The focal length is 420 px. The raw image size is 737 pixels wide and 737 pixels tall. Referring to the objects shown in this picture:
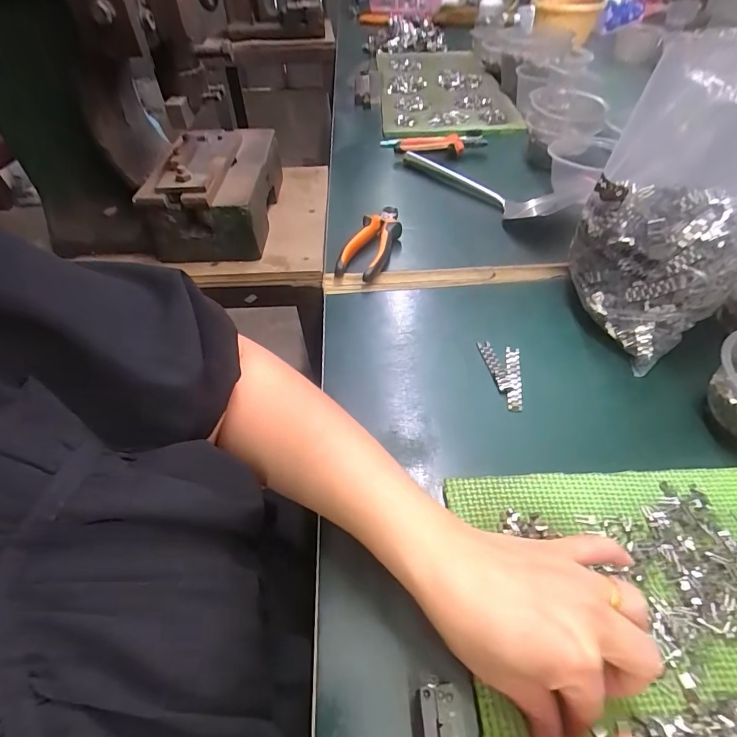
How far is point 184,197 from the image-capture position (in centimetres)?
49.2

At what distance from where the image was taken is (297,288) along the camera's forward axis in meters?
0.556

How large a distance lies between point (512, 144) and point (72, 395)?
82.5 cm

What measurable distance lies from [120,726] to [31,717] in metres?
0.028

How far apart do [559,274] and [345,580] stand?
0.423m

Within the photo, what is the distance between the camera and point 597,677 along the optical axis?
0.190 metres

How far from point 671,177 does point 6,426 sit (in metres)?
0.554

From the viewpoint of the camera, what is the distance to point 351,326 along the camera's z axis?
18.22 inches

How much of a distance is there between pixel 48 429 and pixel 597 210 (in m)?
0.454

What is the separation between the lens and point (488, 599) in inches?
8.11

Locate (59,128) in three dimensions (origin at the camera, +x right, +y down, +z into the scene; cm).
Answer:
(-37.2, -28.8, 50.2)

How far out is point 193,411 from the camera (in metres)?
0.236

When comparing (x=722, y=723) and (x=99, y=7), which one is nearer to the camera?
(x=722, y=723)

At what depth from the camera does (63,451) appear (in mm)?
173

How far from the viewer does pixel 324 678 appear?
25.5cm

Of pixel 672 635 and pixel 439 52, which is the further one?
pixel 439 52

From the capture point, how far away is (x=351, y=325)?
18.23 inches

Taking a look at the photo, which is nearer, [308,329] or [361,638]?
[361,638]

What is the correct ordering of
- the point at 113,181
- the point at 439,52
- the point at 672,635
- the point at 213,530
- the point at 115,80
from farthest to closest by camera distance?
the point at 439,52 > the point at 113,181 > the point at 115,80 > the point at 672,635 > the point at 213,530

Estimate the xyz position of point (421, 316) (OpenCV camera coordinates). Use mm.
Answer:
(59, -58, 462)

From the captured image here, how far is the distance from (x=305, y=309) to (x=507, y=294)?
0.858 feet

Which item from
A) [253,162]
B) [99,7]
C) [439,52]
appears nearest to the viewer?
[99,7]

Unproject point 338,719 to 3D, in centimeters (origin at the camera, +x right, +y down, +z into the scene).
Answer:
(-1.7, 20.5, 24.3)
